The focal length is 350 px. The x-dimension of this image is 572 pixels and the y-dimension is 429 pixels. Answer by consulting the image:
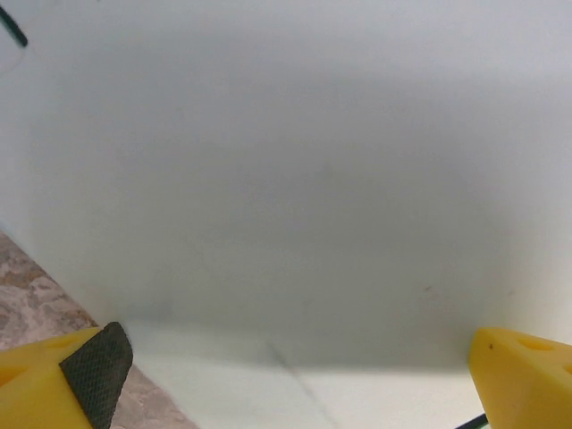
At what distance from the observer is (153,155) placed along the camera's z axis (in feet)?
0.291

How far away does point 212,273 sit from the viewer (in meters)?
0.095

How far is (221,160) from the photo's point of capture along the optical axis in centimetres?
8.9

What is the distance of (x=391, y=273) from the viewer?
95 millimetres

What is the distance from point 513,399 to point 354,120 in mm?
72

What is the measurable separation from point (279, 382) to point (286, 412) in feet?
0.036

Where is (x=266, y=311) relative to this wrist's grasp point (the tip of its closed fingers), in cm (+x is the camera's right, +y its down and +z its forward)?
(-0.8, -0.8, 0.4)

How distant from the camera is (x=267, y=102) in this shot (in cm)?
8.7

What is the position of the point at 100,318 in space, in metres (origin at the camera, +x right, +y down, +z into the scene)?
(-0.054, 0.029, 0.099)

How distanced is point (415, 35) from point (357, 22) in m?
0.014

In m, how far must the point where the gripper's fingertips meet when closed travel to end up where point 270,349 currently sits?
0.010

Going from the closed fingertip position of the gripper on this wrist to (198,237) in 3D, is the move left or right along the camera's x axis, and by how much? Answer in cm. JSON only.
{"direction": "left", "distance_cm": 2.5}

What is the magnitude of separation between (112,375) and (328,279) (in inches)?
2.37

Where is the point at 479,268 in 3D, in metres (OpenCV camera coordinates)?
(0.052, 0.015, 0.095)

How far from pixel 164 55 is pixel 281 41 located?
28 millimetres

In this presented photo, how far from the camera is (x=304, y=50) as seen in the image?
0.085 metres

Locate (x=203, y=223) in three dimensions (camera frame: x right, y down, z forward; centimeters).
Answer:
(-2.3, 0.2, 9.2)

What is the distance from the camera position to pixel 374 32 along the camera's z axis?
0.085m

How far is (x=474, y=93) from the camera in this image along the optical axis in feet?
0.290

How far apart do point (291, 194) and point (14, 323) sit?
0.285 feet

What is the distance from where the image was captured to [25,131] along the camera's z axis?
0.086 metres

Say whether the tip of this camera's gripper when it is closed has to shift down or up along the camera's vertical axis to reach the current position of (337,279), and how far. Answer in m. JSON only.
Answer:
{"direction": "up", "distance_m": 0.018}
